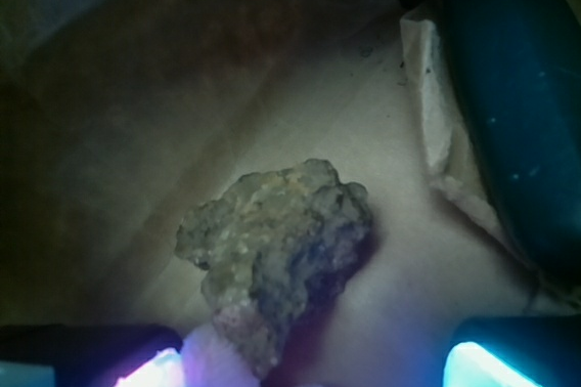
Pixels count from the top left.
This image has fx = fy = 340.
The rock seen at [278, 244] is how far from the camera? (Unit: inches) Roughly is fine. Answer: 2 in
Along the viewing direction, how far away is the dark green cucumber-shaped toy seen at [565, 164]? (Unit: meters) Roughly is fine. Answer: 0.05 m
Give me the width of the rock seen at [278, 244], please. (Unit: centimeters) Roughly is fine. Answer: 3 cm
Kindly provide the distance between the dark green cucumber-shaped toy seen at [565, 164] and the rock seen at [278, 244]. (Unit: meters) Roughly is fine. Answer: 0.05 m
